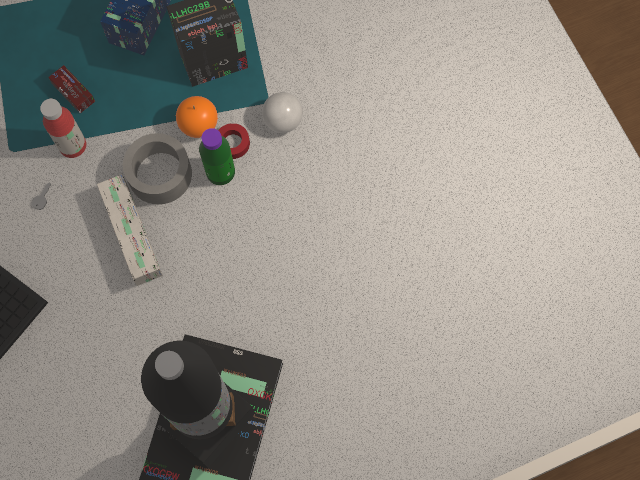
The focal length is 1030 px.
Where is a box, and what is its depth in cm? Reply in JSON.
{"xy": [129, 230], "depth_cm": 161.7}
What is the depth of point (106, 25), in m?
1.698
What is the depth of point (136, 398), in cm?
157.4
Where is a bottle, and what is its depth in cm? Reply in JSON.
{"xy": [187, 389], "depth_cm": 118.0}
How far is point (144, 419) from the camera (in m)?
1.564
